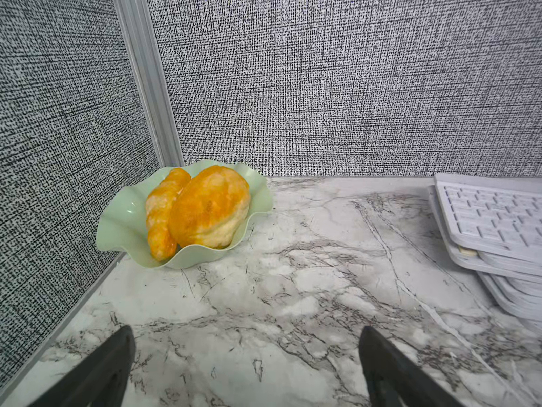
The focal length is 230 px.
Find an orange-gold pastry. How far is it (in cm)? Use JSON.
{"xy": [212, 202], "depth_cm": 24.1}
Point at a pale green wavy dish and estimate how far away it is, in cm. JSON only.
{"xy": [122, 219], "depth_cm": 30.6}
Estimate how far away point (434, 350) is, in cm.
18.6
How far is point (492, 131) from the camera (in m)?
0.394
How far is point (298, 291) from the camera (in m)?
0.242
